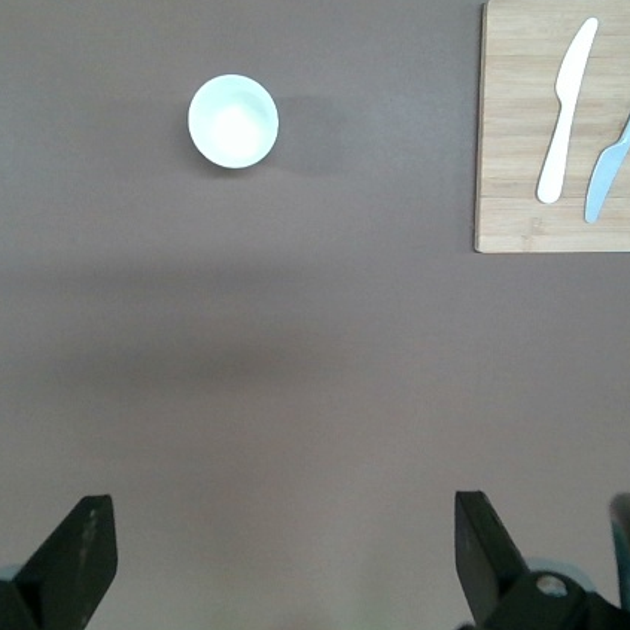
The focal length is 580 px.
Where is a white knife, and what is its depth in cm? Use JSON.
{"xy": [575, 58], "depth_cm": 54.0}
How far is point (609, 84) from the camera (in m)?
0.548
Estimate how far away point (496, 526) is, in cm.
12.6
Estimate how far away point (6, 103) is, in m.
0.559
